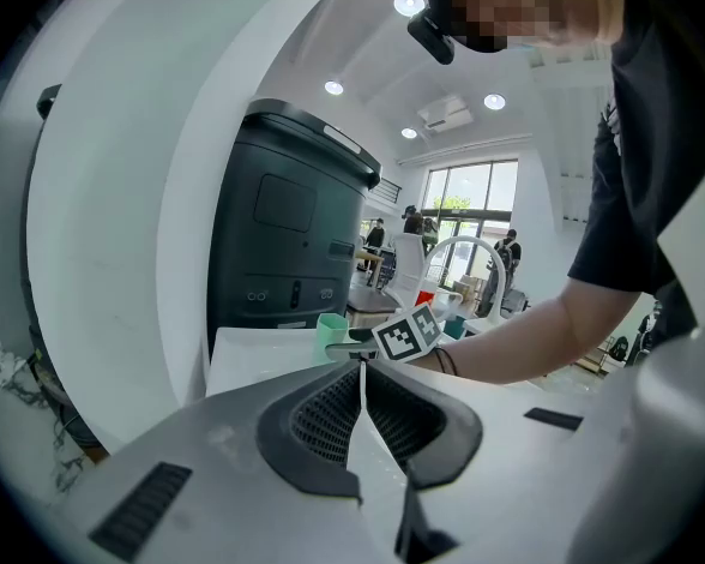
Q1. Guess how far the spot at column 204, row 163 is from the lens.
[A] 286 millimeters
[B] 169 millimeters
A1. B

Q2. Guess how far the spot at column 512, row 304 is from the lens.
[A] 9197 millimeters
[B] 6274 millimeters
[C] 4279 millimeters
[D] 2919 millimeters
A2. D

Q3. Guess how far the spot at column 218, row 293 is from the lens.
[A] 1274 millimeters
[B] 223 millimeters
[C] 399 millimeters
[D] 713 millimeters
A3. C

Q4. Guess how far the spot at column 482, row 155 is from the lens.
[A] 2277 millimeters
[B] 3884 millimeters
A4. B

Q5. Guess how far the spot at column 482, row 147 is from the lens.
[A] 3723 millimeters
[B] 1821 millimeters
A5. A

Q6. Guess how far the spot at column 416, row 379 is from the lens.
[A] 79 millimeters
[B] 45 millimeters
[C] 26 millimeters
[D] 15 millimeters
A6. A

